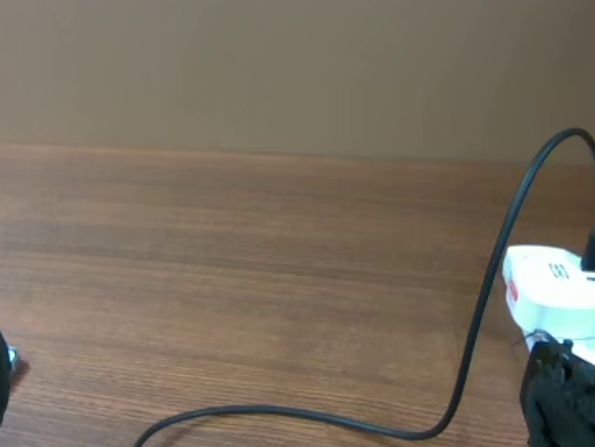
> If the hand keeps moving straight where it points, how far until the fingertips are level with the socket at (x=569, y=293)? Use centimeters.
18.7 centimeters along the approach axis.
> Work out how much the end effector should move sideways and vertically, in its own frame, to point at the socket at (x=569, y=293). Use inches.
The gripper should go 7.1 inches right and 5.0 inches down.
